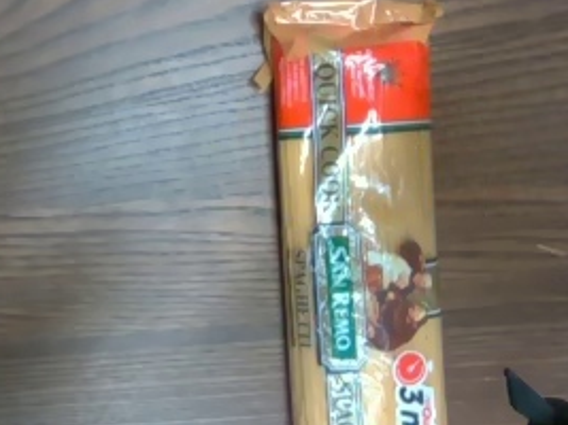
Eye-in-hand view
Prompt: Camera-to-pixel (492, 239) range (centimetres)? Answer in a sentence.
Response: The depth of pixel (492, 239) is 44.7 centimeters.

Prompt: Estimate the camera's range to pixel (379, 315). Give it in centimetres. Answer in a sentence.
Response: From where the picture was taken, pixel (379, 315) is about 38.9 centimeters away.

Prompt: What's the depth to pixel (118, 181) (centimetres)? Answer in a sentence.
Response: By my estimate, pixel (118, 181) is 37.4 centimeters from the camera.

